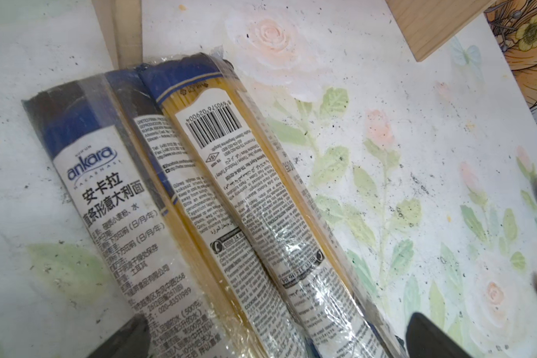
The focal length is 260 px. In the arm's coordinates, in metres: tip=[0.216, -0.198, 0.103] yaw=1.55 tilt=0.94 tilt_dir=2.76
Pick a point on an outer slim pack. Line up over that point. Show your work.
Outer slim pack: at (228, 343)
Where the gripper would land: (234, 322)
Offset right in the picture ≈ -0.003 m
Offset up in the picture ≈ -0.009 m
Picture right, in the arm's axes = (cos(yaw), sin(yaw)) = (cos(1.55), sin(1.55)) = (0.021, 1.000)
Picture up, in the arm's axes = (-sin(yaw), cos(yaw)) = (-1.000, 0.021)
Move = offset right × picture right + offset up × picture up = -0.003 × (0.021, 1.000) + (-0.009) × (-1.000, 0.021) = (0.009, -0.003) m
Goal = tip + move = (0.216, -0.198) + (0.009, -0.003) = (0.225, -0.201) m
Length of the move = √(0.009² + (-0.003)²) = 0.009 m
Lined up before moving (within 0.02 m)? 0.009 < 0.02, so yes
